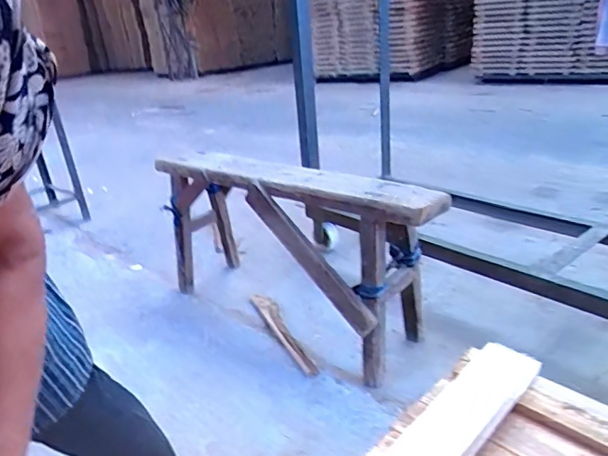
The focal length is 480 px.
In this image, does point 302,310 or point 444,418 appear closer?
point 444,418

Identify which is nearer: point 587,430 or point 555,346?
point 587,430

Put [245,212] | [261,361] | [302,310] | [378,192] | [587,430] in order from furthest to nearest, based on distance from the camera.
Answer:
[245,212] > [302,310] > [261,361] > [378,192] > [587,430]

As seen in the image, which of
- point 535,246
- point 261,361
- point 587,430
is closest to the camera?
point 587,430

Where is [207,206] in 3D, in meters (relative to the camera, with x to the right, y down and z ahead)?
(-0.329, -0.073, 1.640)

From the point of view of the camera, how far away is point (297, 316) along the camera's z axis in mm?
1432

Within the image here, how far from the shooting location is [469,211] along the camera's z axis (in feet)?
5.39

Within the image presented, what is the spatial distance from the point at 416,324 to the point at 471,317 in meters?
0.23

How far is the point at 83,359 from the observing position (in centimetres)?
57.1

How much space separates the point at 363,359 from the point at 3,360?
95.2 centimetres

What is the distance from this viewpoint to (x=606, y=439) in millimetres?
539

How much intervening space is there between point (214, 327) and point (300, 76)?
0.86 m

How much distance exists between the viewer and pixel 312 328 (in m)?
1.38

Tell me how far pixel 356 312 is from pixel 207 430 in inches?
16.35

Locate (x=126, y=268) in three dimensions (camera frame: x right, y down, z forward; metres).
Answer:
(-0.673, 0.153, 1.826)

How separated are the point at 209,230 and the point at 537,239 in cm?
116.6

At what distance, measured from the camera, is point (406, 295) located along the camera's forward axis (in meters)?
1.28

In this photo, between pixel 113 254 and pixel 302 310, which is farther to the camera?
pixel 113 254

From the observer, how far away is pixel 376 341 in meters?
1.11

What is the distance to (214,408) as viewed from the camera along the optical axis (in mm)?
1095

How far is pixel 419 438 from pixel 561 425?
170 mm

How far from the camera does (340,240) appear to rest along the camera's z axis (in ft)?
5.76

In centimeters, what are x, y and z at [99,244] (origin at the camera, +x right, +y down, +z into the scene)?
(-87.3, 7.2, 205.0)
